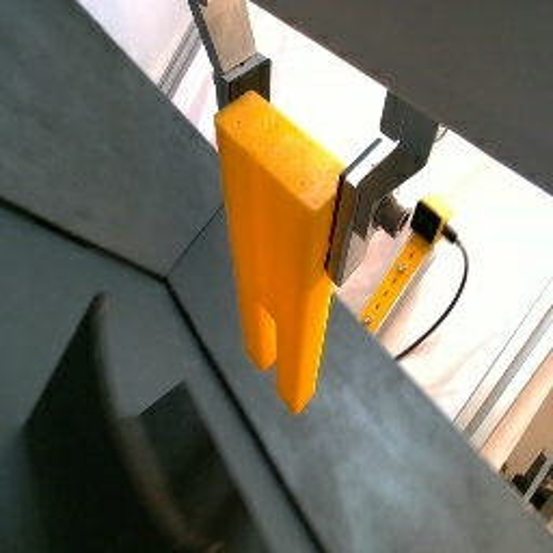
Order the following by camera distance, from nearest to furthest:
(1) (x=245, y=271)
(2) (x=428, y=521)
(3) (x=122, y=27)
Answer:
1. (1) (x=245, y=271)
2. (2) (x=428, y=521)
3. (3) (x=122, y=27)

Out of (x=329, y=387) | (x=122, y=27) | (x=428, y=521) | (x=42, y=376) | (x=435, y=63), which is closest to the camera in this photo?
(x=435, y=63)

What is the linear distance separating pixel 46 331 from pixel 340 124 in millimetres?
613

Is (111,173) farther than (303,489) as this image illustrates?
Yes

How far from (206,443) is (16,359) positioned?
13.2cm

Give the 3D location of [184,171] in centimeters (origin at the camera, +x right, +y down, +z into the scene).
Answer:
(-13.4, -12.6, 53.2)

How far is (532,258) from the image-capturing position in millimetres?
481

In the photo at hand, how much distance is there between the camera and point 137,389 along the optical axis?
287 mm

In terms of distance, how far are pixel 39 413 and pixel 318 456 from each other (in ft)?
0.87

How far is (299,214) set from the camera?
0.12 metres

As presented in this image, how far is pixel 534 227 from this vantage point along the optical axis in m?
0.49

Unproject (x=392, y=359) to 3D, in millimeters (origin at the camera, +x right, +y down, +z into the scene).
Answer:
(162, 80, 447)

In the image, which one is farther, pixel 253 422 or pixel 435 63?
pixel 253 422

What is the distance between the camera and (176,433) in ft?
0.82

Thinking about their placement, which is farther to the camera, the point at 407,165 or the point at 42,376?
the point at 42,376

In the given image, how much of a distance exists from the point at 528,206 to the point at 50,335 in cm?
61.9

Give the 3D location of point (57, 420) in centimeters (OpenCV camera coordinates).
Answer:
(-11.4, 5.7, 18.0)

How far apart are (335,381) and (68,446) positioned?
12.18 inches

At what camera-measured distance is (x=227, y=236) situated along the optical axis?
1.829 ft

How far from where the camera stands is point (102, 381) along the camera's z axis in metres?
0.17

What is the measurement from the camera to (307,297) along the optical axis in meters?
0.14

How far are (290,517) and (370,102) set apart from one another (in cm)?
60.3

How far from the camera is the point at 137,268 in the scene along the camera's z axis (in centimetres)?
45.4
